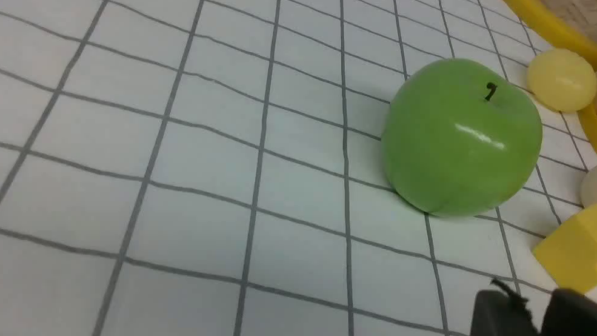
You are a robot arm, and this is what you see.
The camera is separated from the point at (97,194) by 221 mm.
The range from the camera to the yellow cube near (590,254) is 272 mm.
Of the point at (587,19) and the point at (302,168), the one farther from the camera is the point at (587,19).
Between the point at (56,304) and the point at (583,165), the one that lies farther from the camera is the point at (583,165).
